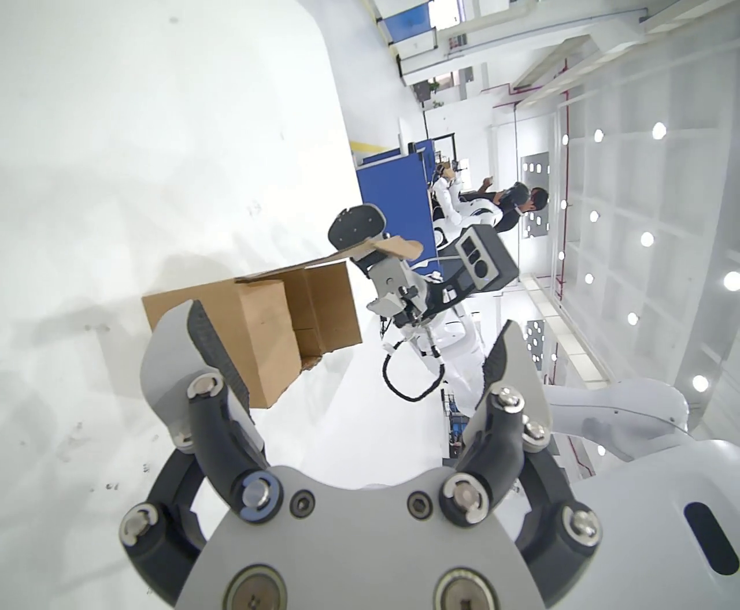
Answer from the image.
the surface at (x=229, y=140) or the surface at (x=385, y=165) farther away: The surface at (x=385, y=165)
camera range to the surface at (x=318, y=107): 0.468 m
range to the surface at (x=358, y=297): 0.563 m
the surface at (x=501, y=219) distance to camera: 2.220 m
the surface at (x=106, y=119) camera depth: 0.162 m
